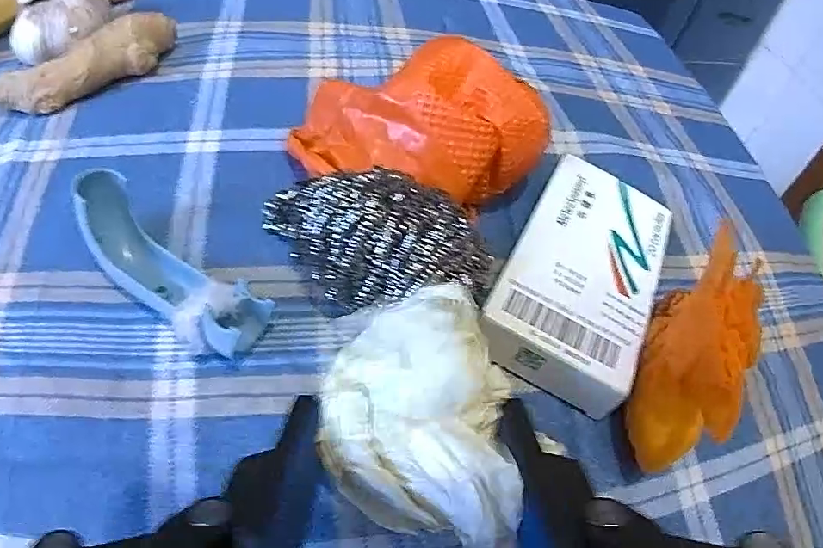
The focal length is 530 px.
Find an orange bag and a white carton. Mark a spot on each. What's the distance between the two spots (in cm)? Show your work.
Orange bag: pixel (452, 122), depth ≈ 16.1 cm
White carton: pixel (566, 312), depth ≈ 15.1 cm
Difference across the image ≈ 6.7 cm
Depth difference = 16.1 − 15.1 = 1.0 cm
Distance = √(difference across the image² + depth difference²) = √(6.7² + 1.0²) = 6.8 cm
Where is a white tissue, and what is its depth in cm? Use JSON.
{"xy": [414, 394], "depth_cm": 10.9}
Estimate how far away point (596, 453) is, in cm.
14.7
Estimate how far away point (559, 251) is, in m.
0.164
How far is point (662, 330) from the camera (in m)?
0.145
